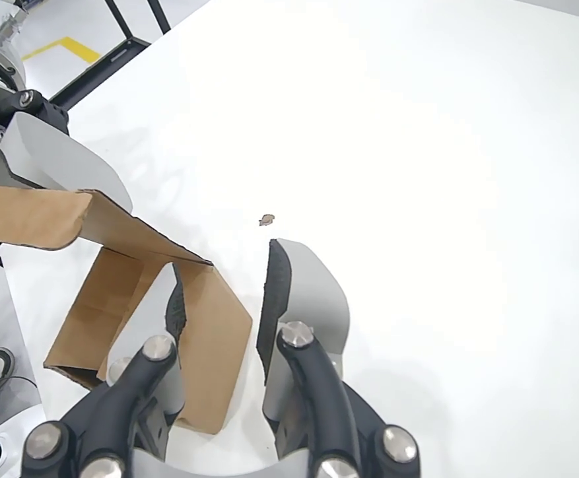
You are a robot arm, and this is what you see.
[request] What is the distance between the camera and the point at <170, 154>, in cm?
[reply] Roughly 34.2cm.
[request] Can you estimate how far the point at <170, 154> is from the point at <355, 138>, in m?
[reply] They're about 0.194m apart.
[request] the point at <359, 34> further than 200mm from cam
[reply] Yes
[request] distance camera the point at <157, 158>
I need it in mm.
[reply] Approximately 343mm.
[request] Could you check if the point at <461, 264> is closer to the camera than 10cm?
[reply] No
